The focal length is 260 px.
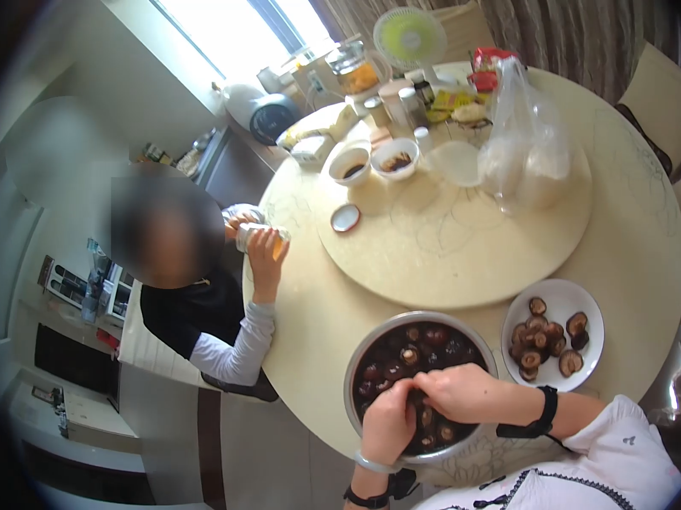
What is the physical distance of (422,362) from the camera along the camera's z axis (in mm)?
350

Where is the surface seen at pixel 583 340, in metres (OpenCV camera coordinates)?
(0.377, 0.139, 0.258)

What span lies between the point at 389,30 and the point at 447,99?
26.9cm

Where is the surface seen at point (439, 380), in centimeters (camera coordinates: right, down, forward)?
(12.5, 16.4, 29.1)

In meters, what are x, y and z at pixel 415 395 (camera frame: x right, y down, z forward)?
(0.113, 0.217, 0.349)

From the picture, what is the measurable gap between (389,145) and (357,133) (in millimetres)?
200

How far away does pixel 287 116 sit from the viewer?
40.40 inches

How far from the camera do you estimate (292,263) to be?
0.659 meters

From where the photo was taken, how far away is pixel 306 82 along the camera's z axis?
103.8 centimetres

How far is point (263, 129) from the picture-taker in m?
1.084

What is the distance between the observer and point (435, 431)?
0.292m

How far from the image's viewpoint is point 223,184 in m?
1.116

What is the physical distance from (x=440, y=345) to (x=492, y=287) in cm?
13.1

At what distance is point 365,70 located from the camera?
730mm

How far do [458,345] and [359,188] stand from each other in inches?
15.73

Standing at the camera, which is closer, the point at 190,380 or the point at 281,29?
the point at 190,380

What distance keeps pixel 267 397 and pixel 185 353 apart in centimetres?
36.1

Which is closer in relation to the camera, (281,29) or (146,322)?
(146,322)

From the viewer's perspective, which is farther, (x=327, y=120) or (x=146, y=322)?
(x=327, y=120)

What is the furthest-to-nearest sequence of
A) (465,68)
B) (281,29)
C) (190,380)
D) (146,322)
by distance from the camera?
(281,29), (190,380), (465,68), (146,322)

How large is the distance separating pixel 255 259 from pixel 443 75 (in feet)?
2.734

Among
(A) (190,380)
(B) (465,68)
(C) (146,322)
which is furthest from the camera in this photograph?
(A) (190,380)

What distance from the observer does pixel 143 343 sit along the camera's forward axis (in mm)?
793
